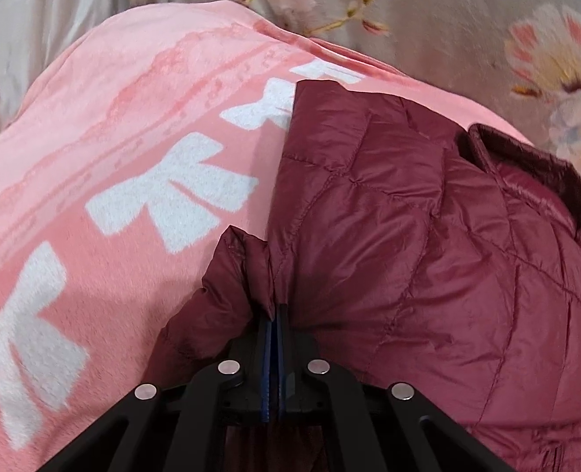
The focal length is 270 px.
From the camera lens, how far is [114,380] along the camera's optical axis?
8.4 cm

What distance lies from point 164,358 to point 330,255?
86 millimetres

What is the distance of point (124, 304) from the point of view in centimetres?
10.8

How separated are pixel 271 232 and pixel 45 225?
0.157 metres

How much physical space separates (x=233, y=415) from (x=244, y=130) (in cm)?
21.6

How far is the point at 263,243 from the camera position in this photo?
124 mm

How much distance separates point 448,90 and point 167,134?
0.417 m

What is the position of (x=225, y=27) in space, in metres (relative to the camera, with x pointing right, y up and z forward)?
(-0.090, 0.316, 0.306)

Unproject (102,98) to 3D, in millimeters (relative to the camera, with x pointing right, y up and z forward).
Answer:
(-214, 164, 226)

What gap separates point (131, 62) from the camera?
0.238 metres

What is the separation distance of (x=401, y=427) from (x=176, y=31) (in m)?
0.431

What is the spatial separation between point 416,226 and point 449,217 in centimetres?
2.7

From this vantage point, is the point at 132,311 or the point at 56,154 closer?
the point at 132,311

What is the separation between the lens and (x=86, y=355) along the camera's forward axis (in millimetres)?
87

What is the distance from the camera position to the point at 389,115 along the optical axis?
0.209 m

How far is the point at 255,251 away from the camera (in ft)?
0.392

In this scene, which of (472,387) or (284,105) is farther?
(284,105)

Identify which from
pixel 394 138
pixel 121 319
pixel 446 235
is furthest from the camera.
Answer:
pixel 394 138

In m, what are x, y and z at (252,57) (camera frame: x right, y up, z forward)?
(-0.046, 0.236, 0.297)

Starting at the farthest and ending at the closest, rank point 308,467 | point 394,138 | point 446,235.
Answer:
point 394,138, point 446,235, point 308,467

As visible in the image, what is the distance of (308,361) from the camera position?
0.254ft

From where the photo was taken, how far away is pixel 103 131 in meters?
0.207

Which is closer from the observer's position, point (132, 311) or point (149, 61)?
point (132, 311)
